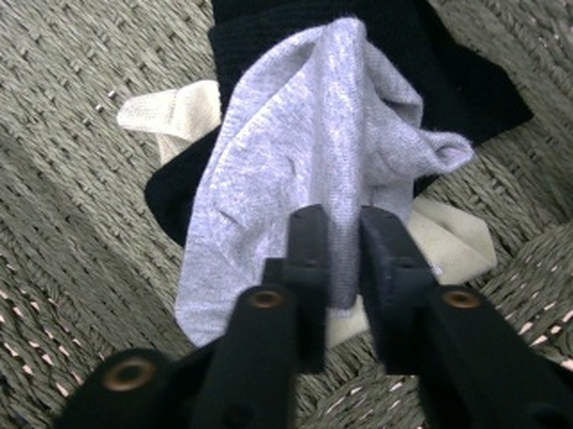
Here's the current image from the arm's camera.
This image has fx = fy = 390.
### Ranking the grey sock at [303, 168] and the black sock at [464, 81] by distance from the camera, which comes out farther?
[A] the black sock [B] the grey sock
[A] the black sock

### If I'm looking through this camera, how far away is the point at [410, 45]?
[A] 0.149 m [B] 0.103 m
[A] 0.149 m

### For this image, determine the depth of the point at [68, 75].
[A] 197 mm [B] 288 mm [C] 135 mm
[A] 197 mm

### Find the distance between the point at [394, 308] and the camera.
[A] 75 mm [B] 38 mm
[A] 75 mm

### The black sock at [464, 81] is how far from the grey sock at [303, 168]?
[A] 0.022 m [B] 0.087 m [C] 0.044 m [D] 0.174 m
[B] 0.087 m

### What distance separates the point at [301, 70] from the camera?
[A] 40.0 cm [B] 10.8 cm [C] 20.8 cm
[B] 10.8 cm

